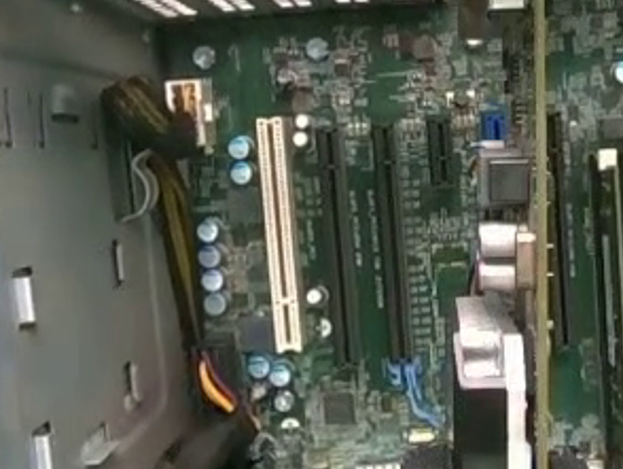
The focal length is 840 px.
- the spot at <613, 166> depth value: 28.3 cm.
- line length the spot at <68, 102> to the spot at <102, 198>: 3.3 cm.
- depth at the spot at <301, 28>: 31.5 cm.
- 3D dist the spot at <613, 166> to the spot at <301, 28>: 12.6 cm.
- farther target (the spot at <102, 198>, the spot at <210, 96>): The spot at <210, 96>.
